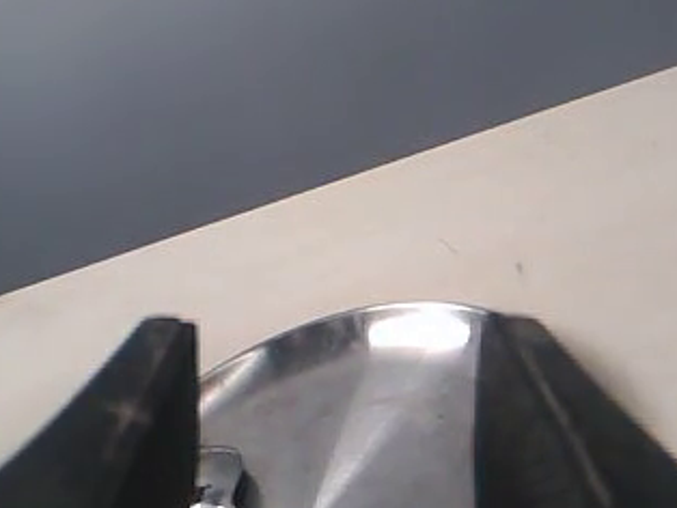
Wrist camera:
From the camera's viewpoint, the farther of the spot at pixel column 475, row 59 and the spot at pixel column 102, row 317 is the spot at pixel column 475, row 59.
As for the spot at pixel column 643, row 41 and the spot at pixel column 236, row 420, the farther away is the spot at pixel column 643, row 41.
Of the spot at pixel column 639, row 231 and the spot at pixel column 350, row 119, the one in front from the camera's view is the spot at pixel column 639, row 231.
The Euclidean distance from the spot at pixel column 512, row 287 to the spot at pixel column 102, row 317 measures 11.5 inches.
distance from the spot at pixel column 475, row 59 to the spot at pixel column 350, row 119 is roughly 5.6 inches
